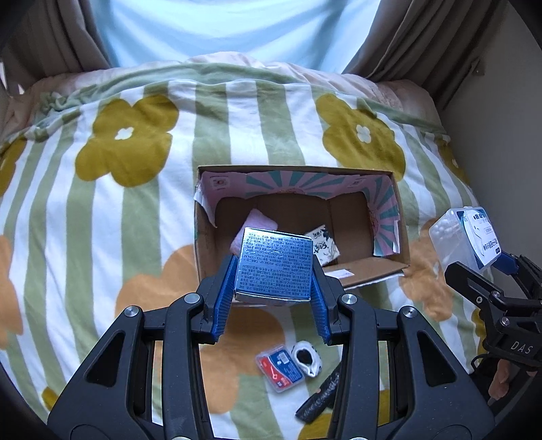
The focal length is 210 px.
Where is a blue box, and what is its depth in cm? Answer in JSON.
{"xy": [273, 274], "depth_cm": 9.4}
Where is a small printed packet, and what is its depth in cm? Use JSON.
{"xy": [275, 363], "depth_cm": 25.8}
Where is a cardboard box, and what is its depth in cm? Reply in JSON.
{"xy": [298, 213], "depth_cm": 37.1}
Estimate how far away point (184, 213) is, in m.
0.34
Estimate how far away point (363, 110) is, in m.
0.52
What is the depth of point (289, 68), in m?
0.51
